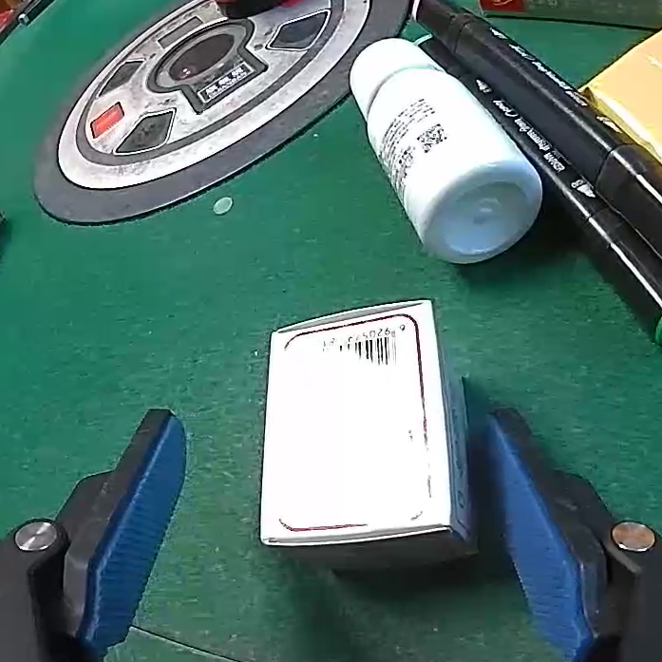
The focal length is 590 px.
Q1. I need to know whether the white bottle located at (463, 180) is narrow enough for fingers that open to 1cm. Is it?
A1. No.

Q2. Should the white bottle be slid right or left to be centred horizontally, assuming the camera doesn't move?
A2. Left.

